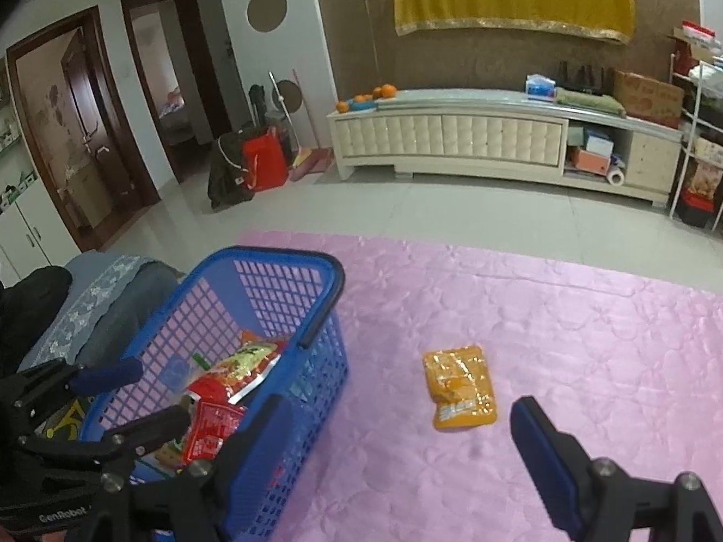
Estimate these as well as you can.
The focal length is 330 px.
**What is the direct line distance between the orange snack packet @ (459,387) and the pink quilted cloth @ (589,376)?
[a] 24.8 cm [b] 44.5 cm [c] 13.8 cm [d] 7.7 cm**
c

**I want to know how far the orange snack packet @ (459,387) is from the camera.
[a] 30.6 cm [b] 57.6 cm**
a

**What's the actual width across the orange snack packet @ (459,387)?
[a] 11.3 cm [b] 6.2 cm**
b

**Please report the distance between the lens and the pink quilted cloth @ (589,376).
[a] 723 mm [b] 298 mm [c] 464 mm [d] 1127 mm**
b

